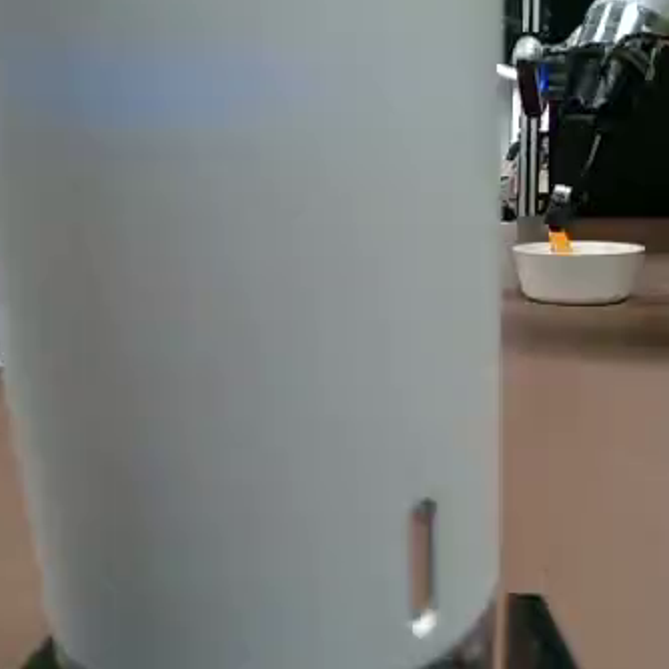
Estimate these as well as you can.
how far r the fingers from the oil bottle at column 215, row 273 100 mm
